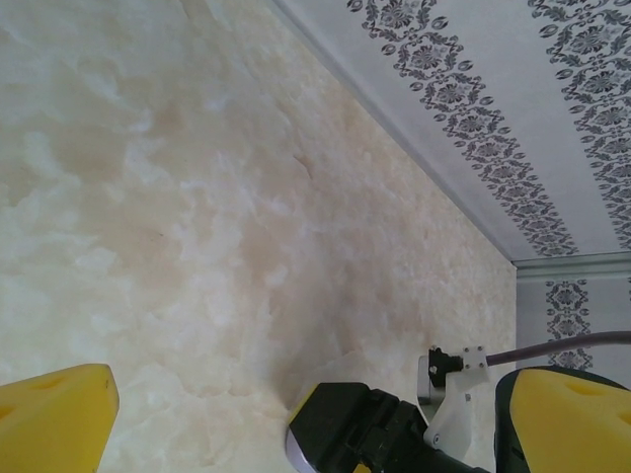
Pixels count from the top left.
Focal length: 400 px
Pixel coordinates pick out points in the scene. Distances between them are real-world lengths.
**Determine the distance from the point at 563,116 to the point at 557,243. Use a full sentence.**
A straight line from the point at 563,116 to the point at 557,243 would be 35.4 centimeters long.

**Estimate the camera's range to the purple case at 294,457. Use a full sentence.**
Along the camera's viewing axis, the purple case at 294,457 is 29.7 centimeters out.

**How far is the point at 557,243 from where the picture was taken? Use a full sentence.**
The camera is separated from the point at 557,243 by 73.3 centimeters.

**Guess how far the point at 563,116 is from the lens. Use a full sentence.**
The point at 563,116 lies at roughly 45.6 centimeters from the camera.

**How far is the point at 480,164 from where the picture was taken? Use a full sentence.**
The camera's distance to the point at 480,164 comes out to 56.2 centimeters.

**Estimate how far from the lens the point at 355,101 is. Use a full sentence.**
In this image, the depth of the point at 355,101 is roughly 42.9 centimeters.

